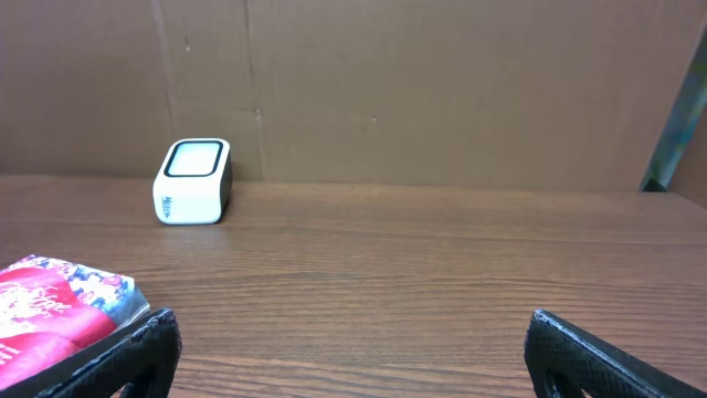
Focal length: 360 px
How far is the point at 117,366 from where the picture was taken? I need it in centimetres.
7.2 cm
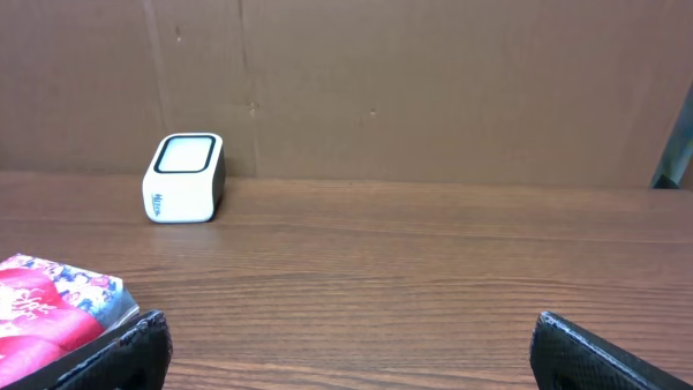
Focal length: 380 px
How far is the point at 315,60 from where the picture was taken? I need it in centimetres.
56.6 cm
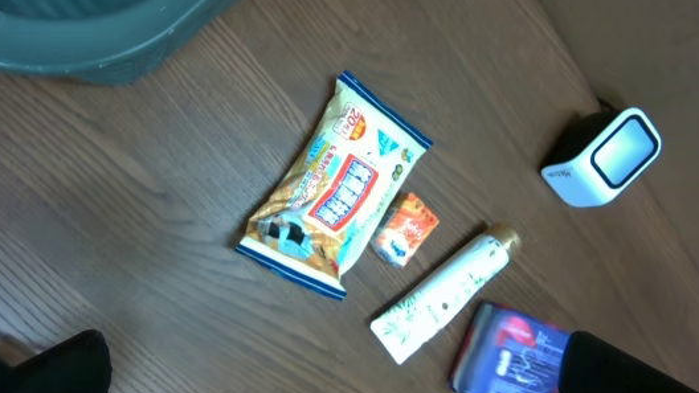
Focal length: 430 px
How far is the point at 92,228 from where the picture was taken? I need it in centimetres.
38.8 cm
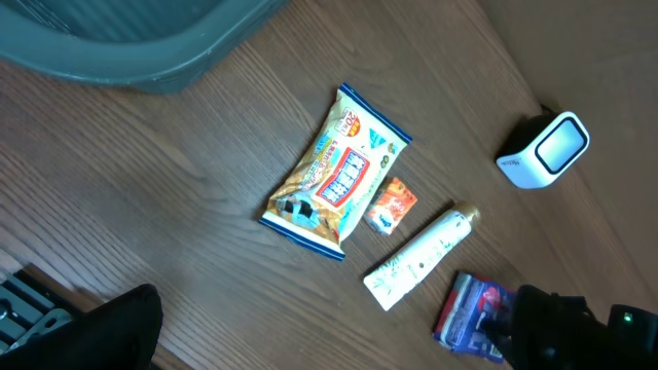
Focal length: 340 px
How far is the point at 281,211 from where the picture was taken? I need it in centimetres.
43.2 cm
